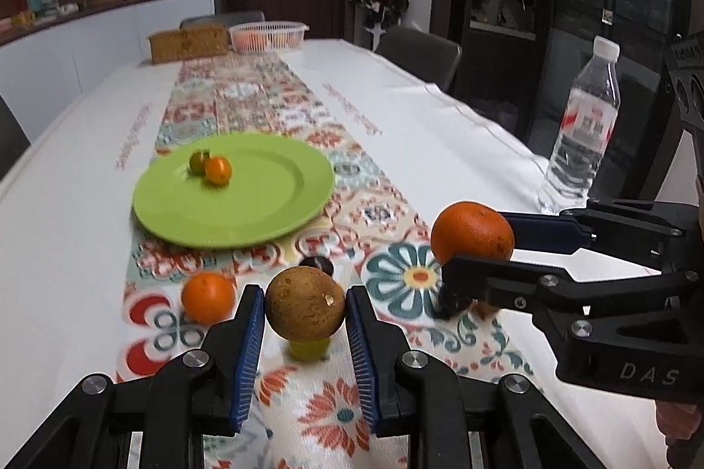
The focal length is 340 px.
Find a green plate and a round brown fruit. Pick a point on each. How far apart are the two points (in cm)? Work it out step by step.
Green plate: pixel (274, 209), depth ≈ 33.8 cm
Round brown fruit: pixel (304, 302), depth ≈ 10.8 cm
Gap across the image ≈ 4.1 cm
Depth gap = 33.8 - 10.8 = 23.0 cm
Straight-line distance = √(gap across the image² + depth gap²) = √(4.1² + 23.0²) = 23.4 cm
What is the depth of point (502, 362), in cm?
20.0
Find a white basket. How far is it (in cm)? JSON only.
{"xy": [267, 36], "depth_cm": 94.0}
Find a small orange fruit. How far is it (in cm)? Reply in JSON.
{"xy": [217, 170], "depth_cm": 35.9}
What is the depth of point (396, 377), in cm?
7.4
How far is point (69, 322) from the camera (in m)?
0.223
